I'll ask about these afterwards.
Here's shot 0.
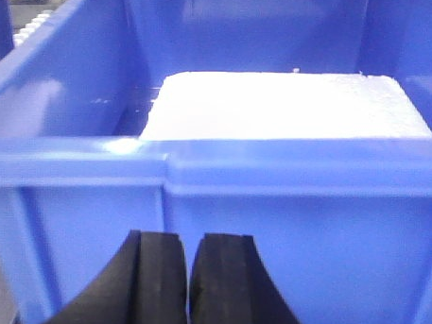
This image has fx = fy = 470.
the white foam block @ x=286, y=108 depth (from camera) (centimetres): 44
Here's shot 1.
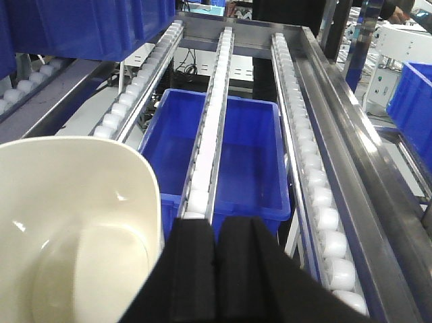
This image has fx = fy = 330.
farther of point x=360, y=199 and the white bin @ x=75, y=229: point x=360, y=199
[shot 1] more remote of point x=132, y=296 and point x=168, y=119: point x=168, y=119
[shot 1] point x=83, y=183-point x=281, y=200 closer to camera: point x=83, y=183
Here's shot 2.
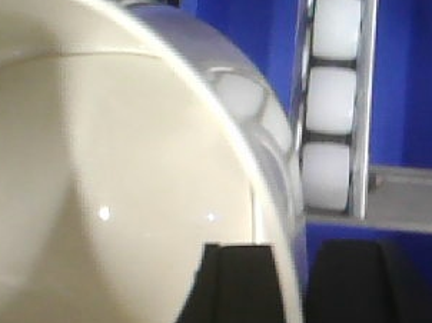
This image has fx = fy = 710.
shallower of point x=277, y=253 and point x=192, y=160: point x=277, y=253
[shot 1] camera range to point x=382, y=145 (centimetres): 48
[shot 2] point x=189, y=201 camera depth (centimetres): 18
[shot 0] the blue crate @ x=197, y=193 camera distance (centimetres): 19
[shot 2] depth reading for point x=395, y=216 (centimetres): 32
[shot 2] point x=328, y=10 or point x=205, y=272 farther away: point x=328, y=10
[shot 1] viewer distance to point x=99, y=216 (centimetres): 27
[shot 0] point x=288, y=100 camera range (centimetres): 45
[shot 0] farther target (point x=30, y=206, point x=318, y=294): point x=318, y=294
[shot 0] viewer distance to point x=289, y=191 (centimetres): 19
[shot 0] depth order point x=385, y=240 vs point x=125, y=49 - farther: point x=125, y=49
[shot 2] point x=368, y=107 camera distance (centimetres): 32
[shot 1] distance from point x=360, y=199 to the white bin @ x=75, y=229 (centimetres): 34
